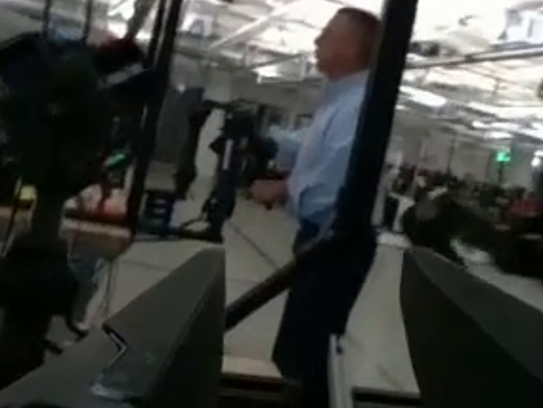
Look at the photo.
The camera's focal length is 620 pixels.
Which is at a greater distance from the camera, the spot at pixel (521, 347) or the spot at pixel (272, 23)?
Checking the spot at pixel (521, 347) against the spot at pixel (272, 23), the farther from the camera turns out to be the spot at pixel (272, 23).
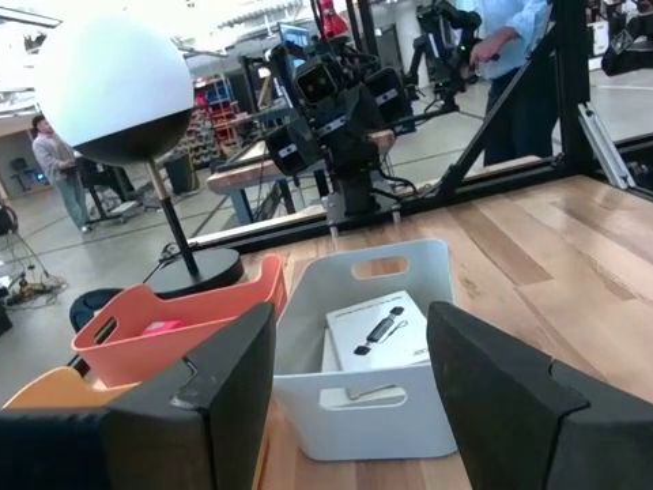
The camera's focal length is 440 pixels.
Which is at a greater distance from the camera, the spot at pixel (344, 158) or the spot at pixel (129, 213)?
Checking the spot at pixel (344, 158) against the spot at pixel (129, 213), the farther from the camera turns out to be the spot at pixel (129, 213).
